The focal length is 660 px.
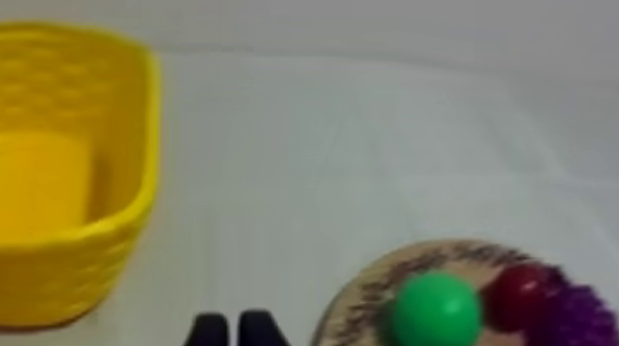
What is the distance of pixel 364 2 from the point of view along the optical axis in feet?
2.407

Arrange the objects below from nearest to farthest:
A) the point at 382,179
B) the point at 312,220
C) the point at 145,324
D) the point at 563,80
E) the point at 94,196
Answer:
the point at 145,324, the point at 94,196, the point at 312,220, the point at 382,179, the point at 563,80

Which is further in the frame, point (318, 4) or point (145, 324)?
point (318, 4)

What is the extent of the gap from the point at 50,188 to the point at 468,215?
0.395 m

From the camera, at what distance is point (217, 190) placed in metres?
0.585

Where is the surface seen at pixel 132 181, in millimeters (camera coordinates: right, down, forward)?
(-123, 5, 449)

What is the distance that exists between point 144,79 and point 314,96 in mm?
261

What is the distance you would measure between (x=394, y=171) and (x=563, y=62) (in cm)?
37.7

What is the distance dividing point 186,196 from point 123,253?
16.3 centimetres

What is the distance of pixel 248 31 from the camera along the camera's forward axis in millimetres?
723

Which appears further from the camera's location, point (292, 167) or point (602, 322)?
point (292, 167)

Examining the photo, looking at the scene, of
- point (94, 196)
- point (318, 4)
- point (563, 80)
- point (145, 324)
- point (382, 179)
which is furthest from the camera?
point (563, 80)

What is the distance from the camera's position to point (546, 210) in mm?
687

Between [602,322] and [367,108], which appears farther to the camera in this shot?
[367,108]

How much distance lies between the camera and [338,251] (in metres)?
0.568

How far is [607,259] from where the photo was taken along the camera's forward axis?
2.150 feet

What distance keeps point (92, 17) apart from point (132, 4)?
4.4cm

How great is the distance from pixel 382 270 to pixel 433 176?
16.8 cm

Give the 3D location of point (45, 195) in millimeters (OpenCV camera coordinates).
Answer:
(-215, 17, 510)

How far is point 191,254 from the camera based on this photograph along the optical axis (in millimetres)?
526

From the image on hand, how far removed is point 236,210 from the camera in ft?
1.883

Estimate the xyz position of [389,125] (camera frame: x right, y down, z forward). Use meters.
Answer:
(0.087, -0.052, 0.714)

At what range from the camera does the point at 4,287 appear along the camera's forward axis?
0.378 metres
